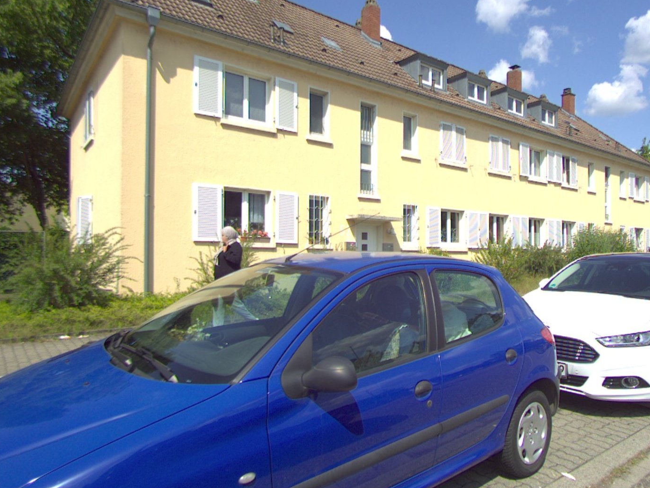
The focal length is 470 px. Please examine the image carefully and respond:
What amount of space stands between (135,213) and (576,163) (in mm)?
19210

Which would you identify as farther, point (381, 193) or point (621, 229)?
point (621, 229)

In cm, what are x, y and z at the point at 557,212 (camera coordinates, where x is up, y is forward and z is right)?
(133, 2004, 1028)

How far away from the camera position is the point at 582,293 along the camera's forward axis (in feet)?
16.2

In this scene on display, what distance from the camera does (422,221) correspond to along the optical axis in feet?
50.6

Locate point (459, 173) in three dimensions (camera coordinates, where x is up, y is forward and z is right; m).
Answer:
(2.41, 16.46, 4.80)

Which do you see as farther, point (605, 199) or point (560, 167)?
point (605, 199)

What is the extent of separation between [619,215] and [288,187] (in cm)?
1965

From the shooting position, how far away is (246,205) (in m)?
12.1

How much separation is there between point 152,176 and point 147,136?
0.83 meters

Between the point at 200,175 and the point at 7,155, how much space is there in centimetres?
1258

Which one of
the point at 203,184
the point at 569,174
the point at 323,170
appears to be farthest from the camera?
the point at 569,174

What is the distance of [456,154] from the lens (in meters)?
16.3

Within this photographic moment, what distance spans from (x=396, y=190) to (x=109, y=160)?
8.09 m

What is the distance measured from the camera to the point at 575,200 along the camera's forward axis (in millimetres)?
20995

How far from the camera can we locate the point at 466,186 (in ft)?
54.8

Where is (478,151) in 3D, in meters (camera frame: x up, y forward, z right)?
(3.29, 17.07, 5.70)

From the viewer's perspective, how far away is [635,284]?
6.81 m

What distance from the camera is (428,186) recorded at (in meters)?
15.6

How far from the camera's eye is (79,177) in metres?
15.6

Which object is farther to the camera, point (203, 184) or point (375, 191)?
point (375, 191)

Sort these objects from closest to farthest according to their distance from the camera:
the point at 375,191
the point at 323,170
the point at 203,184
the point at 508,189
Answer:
the point at 203,184 < the point at 323,170 < the point at 375,191 < the point at 508,189

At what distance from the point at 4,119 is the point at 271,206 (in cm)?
1083
